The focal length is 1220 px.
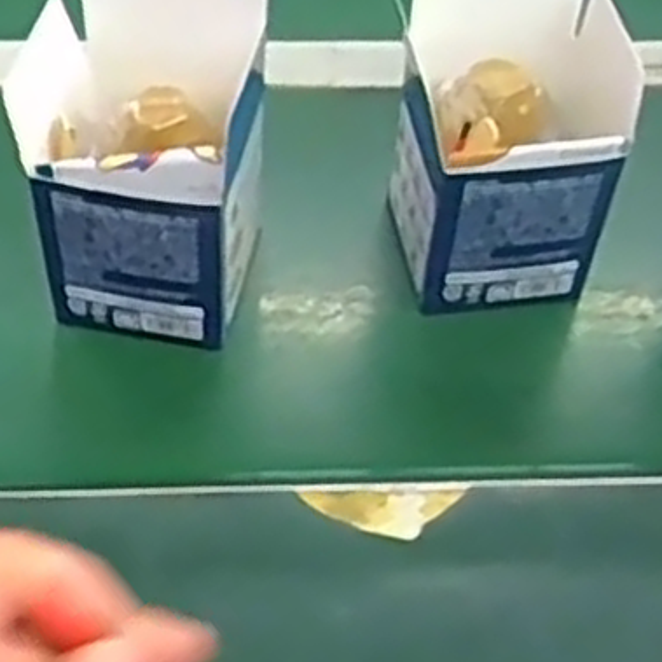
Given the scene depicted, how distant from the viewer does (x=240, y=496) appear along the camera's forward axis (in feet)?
1.647

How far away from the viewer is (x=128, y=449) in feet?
1.888

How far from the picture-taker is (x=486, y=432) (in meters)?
0.567

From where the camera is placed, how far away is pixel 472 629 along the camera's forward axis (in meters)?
0.481

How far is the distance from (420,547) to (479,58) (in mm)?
221

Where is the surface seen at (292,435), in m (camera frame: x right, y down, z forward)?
(-0.018, 0.049, 0.560)

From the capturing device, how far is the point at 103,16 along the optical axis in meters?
0.514

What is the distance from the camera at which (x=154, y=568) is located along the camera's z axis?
0.480 metres

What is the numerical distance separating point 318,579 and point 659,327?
0.216 metres

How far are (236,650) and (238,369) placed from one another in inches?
5.80

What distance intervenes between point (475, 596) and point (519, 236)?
0.161 metres

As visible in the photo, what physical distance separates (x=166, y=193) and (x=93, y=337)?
11.2 centimetres

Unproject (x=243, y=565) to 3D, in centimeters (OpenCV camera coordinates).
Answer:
(-3.5, 9.4, 48.3)

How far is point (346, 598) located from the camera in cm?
48.4

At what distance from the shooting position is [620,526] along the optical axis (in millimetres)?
507

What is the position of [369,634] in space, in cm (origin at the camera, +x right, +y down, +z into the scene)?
(1.5, 12.0, 47.7)

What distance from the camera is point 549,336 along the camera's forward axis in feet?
1.927

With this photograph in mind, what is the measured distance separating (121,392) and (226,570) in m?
0.129
